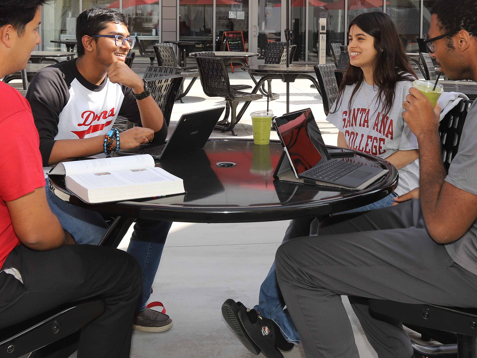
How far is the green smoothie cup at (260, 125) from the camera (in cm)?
295.5
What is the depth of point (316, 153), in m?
2.357
